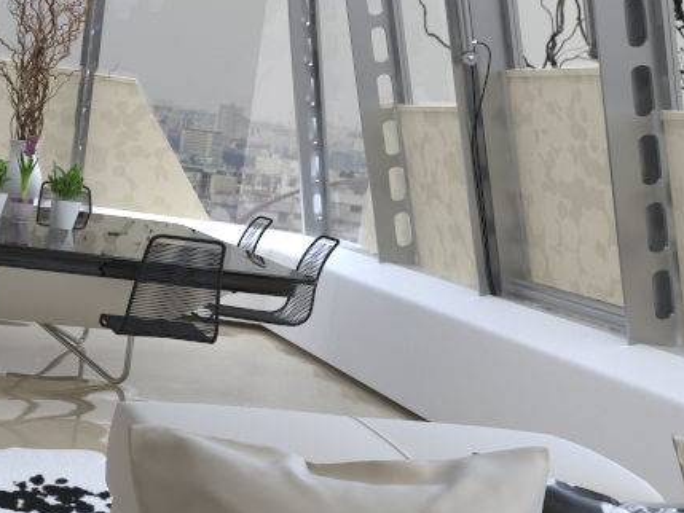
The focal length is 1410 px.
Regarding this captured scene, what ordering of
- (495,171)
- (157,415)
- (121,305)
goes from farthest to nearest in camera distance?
(495,171), (121,305), (157,415)

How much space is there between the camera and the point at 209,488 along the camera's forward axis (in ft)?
6.26

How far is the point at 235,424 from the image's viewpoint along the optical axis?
2.45 metres

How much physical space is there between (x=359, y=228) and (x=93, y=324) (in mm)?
3481

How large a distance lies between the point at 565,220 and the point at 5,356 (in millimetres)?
3149

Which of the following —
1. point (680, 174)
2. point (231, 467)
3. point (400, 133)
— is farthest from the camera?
point (400, 133)

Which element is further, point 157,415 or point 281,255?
point 281,255

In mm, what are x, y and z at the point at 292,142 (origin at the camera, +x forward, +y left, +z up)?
(10731, 376, 868)

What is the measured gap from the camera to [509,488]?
6.47 feet

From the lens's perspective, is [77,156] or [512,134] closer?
[512,134]

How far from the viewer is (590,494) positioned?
216 centimetres

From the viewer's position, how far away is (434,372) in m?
7.40

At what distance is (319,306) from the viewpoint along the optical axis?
9.24 meters

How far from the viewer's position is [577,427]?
5.96 metres

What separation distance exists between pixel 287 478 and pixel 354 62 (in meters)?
7.07

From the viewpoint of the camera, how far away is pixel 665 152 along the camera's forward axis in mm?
6085

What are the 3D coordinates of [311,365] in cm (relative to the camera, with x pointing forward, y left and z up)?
(913, 20, -70)

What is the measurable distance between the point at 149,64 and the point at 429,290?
3.57m

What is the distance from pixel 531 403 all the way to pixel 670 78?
1.56 meters

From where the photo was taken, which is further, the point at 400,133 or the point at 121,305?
the point at 400,133

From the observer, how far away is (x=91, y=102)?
1048 centimetres

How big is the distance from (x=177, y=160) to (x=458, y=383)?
13.9ft

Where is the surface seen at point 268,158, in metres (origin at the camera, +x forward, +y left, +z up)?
(10.77, 0.56, 0.75)
